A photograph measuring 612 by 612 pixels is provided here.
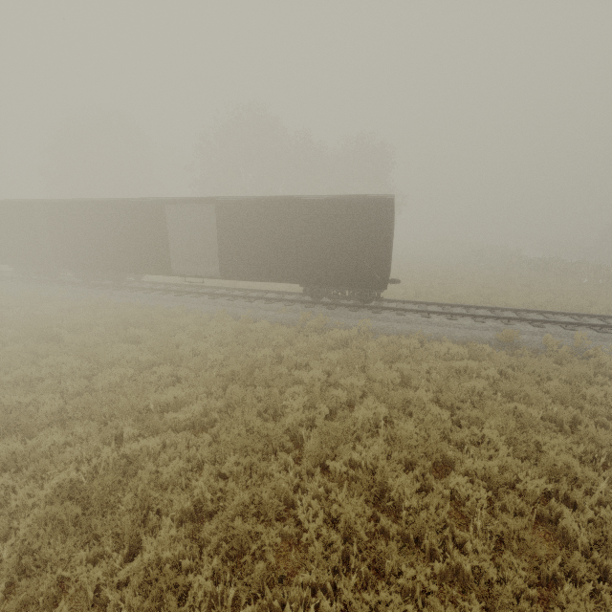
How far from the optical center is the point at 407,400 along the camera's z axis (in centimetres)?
782

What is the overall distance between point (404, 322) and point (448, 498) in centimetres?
828

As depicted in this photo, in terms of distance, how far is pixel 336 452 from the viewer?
5797mm

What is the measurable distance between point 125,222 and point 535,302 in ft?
71.4

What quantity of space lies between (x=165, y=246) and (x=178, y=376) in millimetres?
9194

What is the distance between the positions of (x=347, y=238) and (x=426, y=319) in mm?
4726

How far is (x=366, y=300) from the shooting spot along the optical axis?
46.5ft

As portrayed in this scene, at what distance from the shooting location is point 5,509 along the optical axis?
15.6ft

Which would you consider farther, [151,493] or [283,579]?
[151,493]

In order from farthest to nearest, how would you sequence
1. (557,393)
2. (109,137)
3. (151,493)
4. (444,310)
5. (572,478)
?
(109,137) → (444,310) → (557,393) → (572,478) → (151,493)

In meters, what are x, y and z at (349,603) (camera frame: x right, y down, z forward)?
(0.53, 3.65, 3.75)

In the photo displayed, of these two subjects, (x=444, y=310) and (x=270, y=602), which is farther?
(x=444, y=310)

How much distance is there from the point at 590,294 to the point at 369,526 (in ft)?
71.7

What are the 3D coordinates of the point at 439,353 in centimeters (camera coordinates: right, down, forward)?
(450, 160, 1033)

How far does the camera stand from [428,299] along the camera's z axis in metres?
18.5

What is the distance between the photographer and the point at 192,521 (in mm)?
4801

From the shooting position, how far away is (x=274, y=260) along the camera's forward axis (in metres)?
14.0

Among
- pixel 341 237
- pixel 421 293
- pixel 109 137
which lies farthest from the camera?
pixel 109 137

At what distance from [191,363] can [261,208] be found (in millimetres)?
7550

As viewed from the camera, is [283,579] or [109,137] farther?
[109,137]
